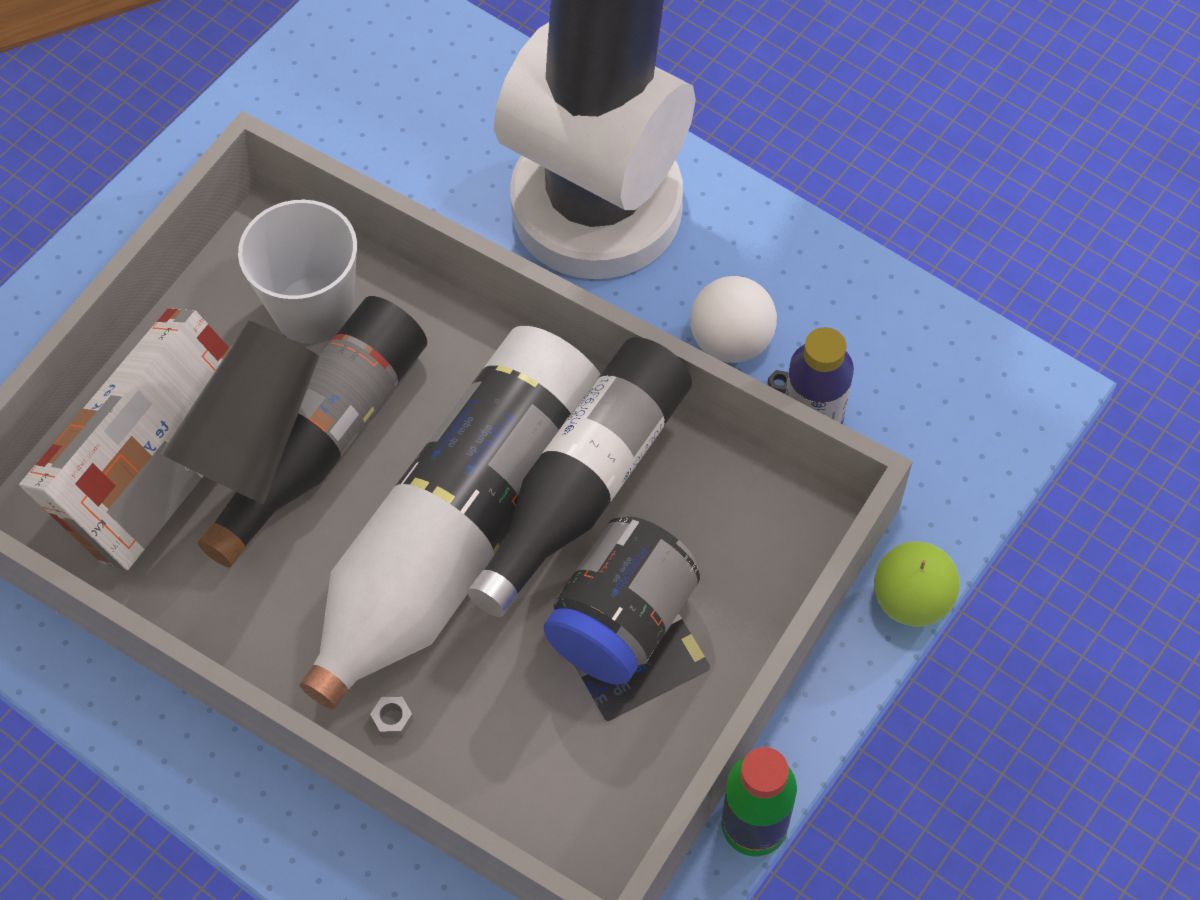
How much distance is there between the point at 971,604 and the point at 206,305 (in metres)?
0.945

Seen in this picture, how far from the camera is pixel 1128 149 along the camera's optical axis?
95.12 inches

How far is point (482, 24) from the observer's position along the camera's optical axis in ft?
5.632

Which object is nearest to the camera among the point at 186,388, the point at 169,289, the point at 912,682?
the point at 186,388

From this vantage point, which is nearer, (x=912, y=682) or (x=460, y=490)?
(x=460, y=490)

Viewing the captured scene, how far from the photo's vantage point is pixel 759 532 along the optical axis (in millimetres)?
1484

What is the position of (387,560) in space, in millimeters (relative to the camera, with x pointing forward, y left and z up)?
(1380, 147, -77)

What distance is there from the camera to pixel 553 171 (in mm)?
1516

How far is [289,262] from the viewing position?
5.145 ft

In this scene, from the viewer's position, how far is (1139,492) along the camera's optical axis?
86.57 inches

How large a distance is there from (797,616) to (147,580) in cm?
48.1

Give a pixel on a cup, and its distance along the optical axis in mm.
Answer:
[246,412], 1388 mm

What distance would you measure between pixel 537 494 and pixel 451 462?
7.0 centimetres

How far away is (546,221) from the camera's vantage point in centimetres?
157.8

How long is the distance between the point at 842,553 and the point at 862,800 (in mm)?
710

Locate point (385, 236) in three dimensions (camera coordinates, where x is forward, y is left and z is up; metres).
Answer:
(1.587, 0.171, 0.170)

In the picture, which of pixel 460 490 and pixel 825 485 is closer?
pixel 460 490

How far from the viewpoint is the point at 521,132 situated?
1.493 metres
